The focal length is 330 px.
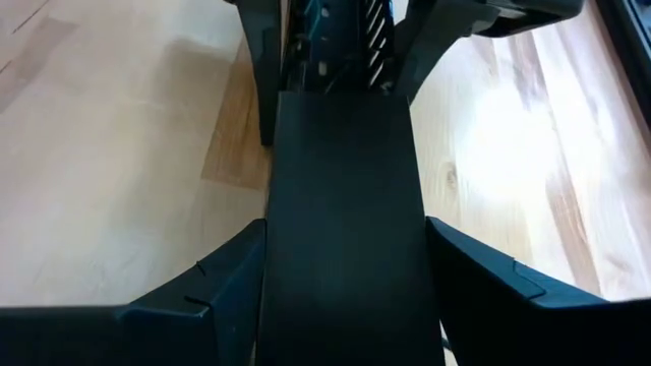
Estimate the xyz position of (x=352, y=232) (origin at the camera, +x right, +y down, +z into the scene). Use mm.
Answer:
(7, 14, 94)

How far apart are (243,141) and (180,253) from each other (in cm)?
5.9

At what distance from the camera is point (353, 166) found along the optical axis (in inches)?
4.13

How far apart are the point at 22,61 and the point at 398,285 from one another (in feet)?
0.60

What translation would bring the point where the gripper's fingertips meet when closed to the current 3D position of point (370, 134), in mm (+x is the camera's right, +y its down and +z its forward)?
(4, -35, 2)

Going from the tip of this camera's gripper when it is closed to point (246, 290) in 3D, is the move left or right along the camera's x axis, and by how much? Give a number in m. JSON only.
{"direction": "left", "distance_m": 0.029}

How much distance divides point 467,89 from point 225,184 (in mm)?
172

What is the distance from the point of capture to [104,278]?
12.2cm

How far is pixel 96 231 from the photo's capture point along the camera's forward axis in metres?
0.13

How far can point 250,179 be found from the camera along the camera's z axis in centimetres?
15.4

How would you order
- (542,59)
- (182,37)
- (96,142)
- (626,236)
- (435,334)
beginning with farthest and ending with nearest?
(542,59) → (626,236) → (182,37) → (96,142) → (435,334)

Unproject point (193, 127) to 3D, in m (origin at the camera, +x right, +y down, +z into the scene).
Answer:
(-0.063, -0.026, 0.156)

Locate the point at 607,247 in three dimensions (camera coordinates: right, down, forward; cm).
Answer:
(17.4, 4.0, 20.2)

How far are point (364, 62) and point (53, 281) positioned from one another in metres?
0.14

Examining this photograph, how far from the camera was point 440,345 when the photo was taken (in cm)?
8.2

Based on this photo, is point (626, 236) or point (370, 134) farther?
point (626, 236)

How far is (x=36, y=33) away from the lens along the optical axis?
0.498 feet

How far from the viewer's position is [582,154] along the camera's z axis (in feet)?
0.76

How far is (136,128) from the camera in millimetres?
148

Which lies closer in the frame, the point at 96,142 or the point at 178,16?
the point at 96,142

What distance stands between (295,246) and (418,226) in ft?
0.12

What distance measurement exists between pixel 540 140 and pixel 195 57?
22.4 centimetres

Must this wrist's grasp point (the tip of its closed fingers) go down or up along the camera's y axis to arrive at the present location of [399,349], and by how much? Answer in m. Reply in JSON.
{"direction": "down", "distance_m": 0.022}

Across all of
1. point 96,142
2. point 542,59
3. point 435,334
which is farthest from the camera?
point 542,59

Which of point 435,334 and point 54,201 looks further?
point 54,201

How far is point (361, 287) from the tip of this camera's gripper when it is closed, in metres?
0.02

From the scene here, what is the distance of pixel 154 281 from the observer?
0.13 metres
